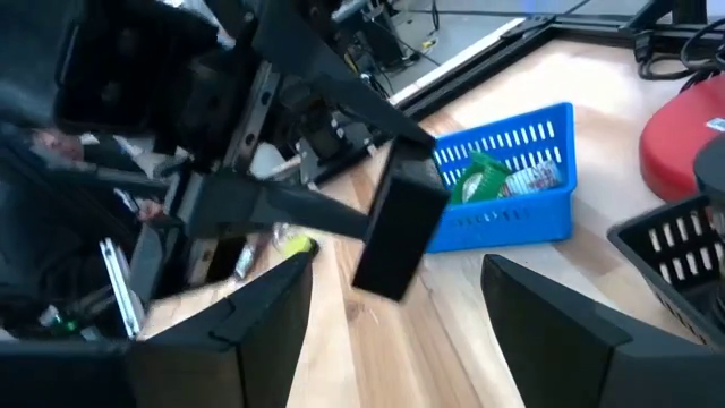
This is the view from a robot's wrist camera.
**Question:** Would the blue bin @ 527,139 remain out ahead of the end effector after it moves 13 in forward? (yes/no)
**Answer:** No.

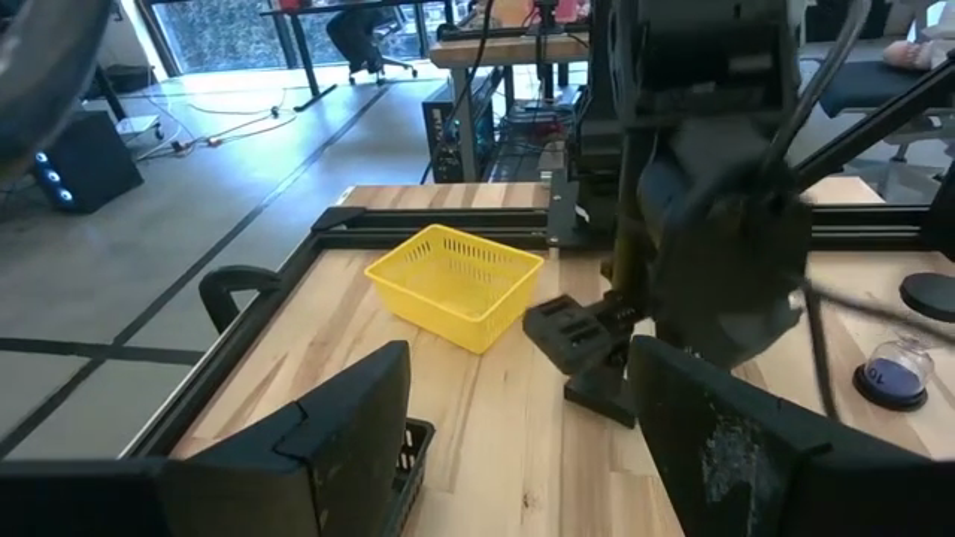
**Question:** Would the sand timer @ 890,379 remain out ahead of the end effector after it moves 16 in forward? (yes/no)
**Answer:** No.

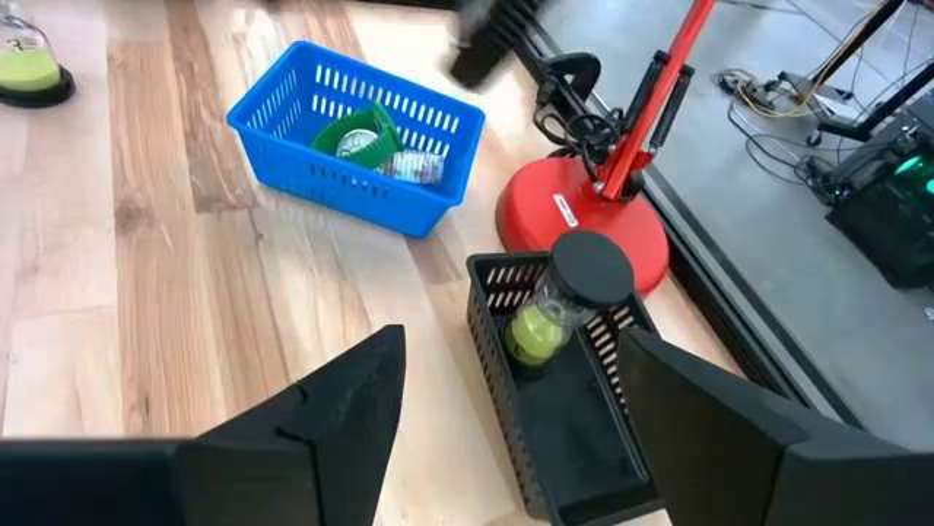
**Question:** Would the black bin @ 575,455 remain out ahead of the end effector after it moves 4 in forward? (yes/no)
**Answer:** Yes.

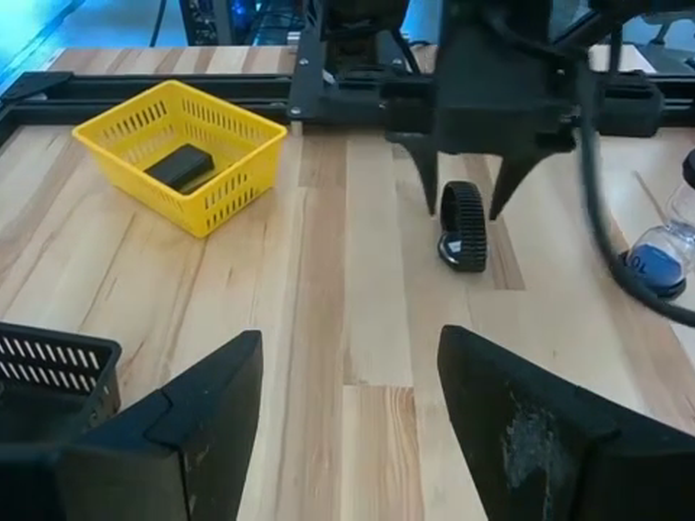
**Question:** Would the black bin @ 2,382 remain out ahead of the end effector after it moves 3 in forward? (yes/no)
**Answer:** Yes.

